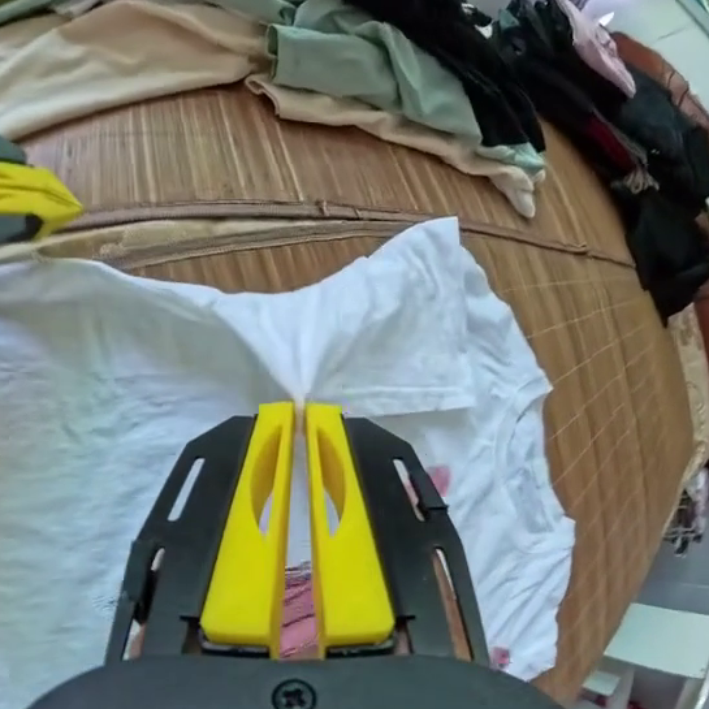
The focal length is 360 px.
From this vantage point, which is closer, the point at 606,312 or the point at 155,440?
the point at 155,440

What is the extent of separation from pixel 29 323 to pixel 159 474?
12.1 cm

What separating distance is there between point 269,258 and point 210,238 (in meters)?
0.045

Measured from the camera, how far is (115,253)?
0.647 feet

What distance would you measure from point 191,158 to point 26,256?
0.143 meters

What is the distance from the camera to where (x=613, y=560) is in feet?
1.621

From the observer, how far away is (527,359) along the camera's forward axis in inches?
15.34

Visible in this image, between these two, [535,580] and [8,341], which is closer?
[8,341]

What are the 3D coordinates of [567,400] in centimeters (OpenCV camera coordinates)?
(29.7, 5.1, 45.9)

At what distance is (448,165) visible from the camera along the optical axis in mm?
427

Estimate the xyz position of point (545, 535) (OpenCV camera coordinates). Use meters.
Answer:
(0.237, 0.202, 0.368)

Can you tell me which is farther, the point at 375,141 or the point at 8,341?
the point at 375,141

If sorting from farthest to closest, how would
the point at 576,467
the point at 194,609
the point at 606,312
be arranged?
the point at 606,312
the point at 576,467
the point at 194,609

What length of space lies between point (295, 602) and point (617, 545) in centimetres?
63.1

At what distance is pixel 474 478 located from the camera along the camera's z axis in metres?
0.316

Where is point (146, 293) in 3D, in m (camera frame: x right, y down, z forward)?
(-0.124, -0.041, 0.197)

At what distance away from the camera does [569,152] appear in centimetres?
80.8

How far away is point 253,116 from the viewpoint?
0.291 meters

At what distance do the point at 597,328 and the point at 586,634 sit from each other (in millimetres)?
518

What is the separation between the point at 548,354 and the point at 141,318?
0.458m

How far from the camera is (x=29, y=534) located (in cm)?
12.9

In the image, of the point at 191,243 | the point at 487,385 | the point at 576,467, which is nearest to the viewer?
the point at 191,243

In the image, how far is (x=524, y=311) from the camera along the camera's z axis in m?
0.435
